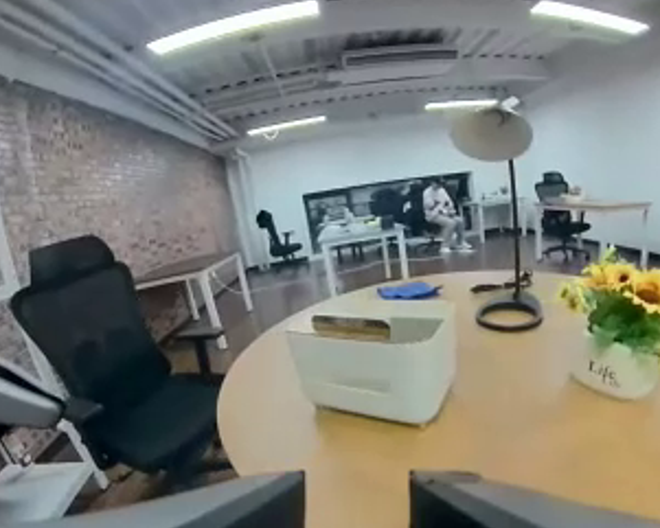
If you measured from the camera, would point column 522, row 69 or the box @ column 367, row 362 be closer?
the box @ column 367, row 362

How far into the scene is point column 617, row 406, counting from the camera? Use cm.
30.0cm

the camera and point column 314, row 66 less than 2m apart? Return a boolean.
false

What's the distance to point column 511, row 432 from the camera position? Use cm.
31.5cm

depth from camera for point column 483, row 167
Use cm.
550.7cm

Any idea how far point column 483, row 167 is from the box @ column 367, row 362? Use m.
6.088m

